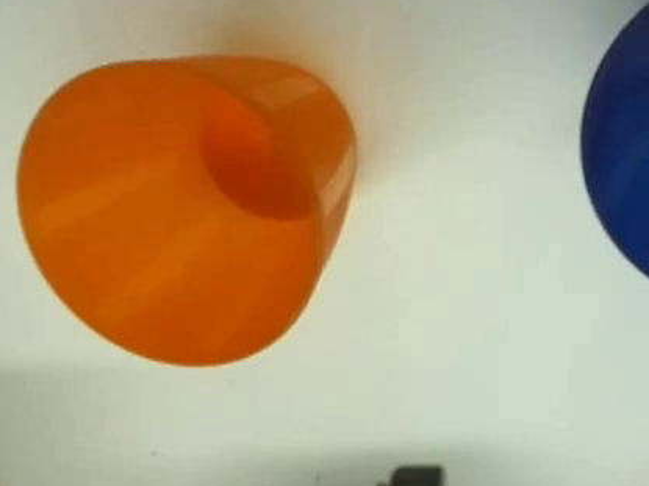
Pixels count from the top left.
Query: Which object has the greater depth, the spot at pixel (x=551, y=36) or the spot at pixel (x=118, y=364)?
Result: The spot at pixel (x=118, y=364)
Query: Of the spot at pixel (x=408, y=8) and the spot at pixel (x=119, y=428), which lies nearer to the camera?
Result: The spot at pixel (x=408, y=8)
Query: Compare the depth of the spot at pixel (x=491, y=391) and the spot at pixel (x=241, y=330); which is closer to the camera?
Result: The spot at pixel (x=241, y=330)
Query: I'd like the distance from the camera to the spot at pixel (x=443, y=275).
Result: 36.2 centimetres
